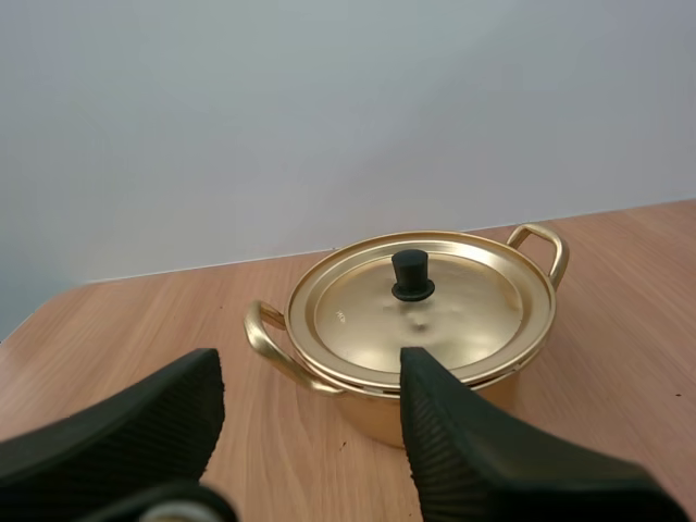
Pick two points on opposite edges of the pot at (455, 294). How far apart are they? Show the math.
Physical span ≈ 16.6 cm
Edge pixels: (284, 373), (555, 289)
Span in pixels = √((555 − 284)² + (373 − 289)²) = 284 px
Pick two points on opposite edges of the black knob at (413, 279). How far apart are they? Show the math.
Physical span ≈ 3.1 cm
Edge pixels: (413, 249), (413, 300)
Span in pixels = 300 − 249 = 51 px
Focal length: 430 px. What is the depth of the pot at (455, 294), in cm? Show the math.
Distance from the camera = focal length × physical span / span in pixels = 430 × 16.6 / 284 = 25.1 cm
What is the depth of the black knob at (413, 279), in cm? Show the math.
Distance from the camera = focal length × physical span / span in pixels = 430 × 3.1 / 51 = 26.1 cm
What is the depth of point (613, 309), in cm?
34.4
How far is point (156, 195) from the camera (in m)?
0.457
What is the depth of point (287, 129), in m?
0.432
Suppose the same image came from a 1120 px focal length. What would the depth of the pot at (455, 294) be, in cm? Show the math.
Distance from the camera = focal length × physical span / span in pixels = 1120 × 16.6 / 284 = 65.5 cm
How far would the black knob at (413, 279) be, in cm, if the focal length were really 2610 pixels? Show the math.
Distance from the camera = focal length × physical span / span in pixels = 2610 × 3.1 / 51 = 158.6 cm
